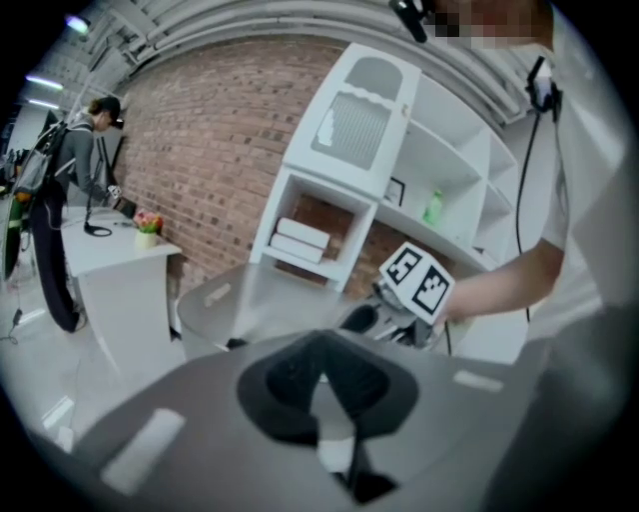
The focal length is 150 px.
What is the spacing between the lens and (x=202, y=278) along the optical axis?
78.1 cm

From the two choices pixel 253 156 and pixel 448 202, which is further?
pixel 253 156

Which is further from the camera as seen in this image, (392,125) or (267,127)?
(267,127)

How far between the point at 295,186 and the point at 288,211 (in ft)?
0.310

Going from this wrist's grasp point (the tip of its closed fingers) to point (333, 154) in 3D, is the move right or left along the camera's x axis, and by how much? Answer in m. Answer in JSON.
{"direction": "right", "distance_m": 0.027}

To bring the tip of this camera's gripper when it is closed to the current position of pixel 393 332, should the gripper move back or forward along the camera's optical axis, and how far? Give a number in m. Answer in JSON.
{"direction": "forward", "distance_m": 0.070}

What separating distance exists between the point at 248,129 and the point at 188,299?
0.923m

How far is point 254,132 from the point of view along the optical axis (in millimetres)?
634

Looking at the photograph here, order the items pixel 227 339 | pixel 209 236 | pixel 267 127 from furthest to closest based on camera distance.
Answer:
pixel 209 236 > pixel 267 127 > pixel 227 339

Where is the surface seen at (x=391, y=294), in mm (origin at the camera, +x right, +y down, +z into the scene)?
(98, 53, 195)

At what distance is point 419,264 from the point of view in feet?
0.526

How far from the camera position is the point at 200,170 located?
665mm

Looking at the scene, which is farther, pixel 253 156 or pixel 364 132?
pixel 253 156

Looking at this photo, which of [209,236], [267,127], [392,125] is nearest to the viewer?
[392,125]

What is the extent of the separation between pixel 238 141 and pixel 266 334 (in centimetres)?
94.1

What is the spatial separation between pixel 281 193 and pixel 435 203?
617mm

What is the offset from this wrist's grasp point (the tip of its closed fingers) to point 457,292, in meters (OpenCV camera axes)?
(0.197, 0.000, 0.067)

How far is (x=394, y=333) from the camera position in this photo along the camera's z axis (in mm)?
182

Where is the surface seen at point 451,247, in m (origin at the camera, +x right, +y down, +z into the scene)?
(0.513, -0.037, 0.482)

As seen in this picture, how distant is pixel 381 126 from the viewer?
351 millimetres

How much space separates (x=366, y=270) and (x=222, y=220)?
823 millimetres

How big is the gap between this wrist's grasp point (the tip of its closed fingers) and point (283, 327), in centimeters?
33.3

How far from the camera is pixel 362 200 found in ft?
1.330

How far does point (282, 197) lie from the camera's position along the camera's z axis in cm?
41.5

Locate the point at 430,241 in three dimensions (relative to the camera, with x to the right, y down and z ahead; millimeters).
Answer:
(477, -67, 570)

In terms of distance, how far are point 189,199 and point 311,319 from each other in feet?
3.180

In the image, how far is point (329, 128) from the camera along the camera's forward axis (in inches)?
14.09
